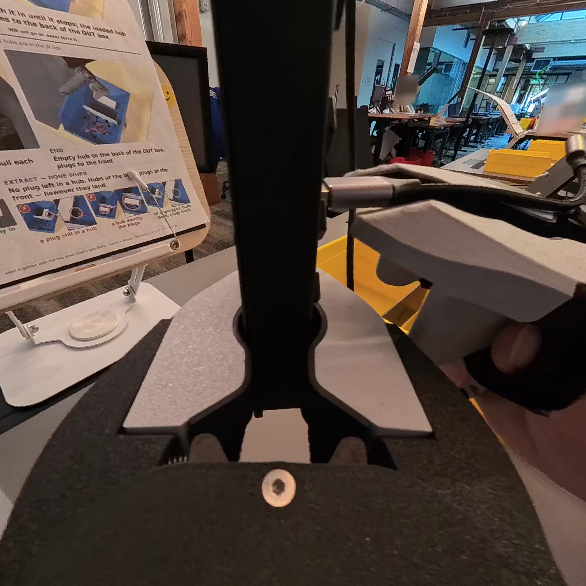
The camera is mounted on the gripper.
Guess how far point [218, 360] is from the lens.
78 mm

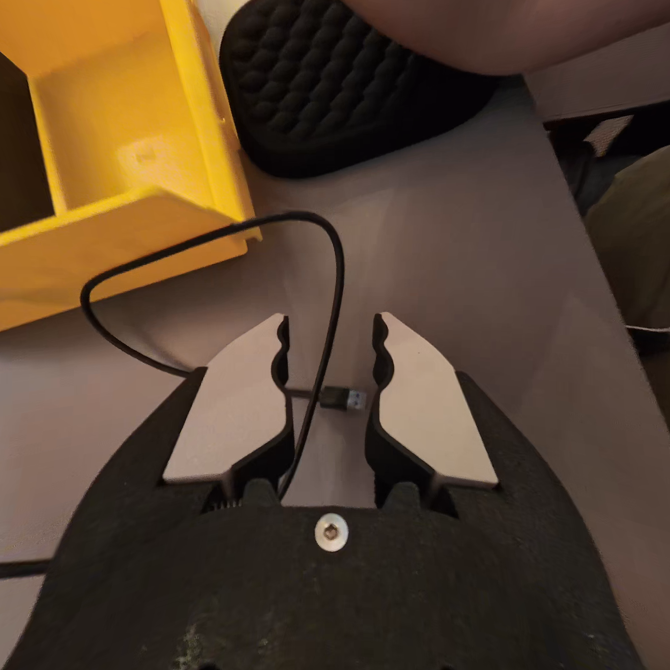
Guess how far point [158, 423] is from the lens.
73 mm

